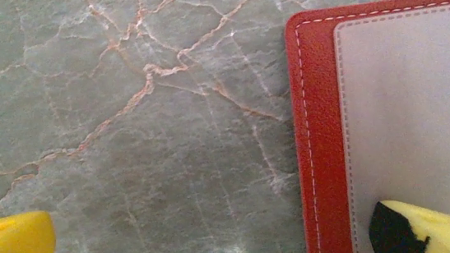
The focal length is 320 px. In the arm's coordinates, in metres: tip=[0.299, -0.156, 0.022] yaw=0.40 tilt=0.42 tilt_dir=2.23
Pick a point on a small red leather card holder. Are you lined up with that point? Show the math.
Small red leather card holder: pixel (381, 71)
Where the gripper would land: (215, 203)
Gap right in the image ≈ 0.050 m
Gap up in the image ≈ 0.042 m
Image right, in the arm's axes = (cos(yaw), sin(yaw)) = (cos(0.40), sin(0.40)) = (0.921, 0.389)
Image up, in the arm's axes = (-sin(yaw), cos(yaw)) = (-0.389, 0.921)
Move = gap right · image right + gap up · image up = 0.050 · (0.921, 0.389) + 0.042 · (-0.389, 0.921) = (0.030, 0.058) m
Target = tip + move = (0.299, -0.156) + (0.030, 0.058) = (0.329, -0.098) m
Distance to move = √(0.030² + 0.058²) = 0.065 m
Lined up (within 0.02 m)? 0.065 ≥ 0.02, so no
